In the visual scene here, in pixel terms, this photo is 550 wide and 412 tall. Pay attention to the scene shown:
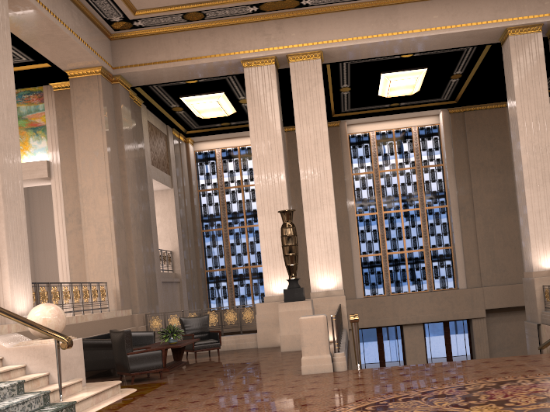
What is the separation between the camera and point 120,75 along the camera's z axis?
15772 millimetres

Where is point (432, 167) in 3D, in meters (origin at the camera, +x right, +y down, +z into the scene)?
(5.08, -1.24, 22.16)

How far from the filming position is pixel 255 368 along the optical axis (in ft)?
35.2

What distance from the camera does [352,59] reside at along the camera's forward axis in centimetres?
1612

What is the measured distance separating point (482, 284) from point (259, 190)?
9.28 m

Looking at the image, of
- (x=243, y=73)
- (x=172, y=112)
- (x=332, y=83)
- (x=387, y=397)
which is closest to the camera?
(x=387, y=397)

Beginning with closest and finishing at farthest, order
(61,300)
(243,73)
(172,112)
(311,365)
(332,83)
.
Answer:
(311,365), (61,300), (243,73), (332,83), (172,112)

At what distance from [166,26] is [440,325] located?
39.7ft

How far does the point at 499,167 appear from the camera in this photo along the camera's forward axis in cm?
2126

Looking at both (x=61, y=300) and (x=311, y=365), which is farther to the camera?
(x=61, y=300)

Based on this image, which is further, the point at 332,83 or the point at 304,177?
the point at 332,83

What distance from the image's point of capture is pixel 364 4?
49.9 ft

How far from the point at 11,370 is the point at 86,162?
7.28 metres

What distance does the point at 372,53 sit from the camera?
1586cm

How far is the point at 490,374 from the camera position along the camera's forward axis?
309 inches

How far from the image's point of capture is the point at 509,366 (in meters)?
8.31

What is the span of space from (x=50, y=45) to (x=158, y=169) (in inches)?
233

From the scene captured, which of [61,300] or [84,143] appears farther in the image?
[84,143]

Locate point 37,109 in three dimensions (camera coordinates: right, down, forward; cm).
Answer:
(-541, -217, 1604)

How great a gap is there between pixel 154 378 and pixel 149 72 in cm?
765

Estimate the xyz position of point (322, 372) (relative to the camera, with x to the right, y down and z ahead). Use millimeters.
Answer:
(669, 2326, 9405)

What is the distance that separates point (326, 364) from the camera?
9418mm

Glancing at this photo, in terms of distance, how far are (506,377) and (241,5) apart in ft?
33.1
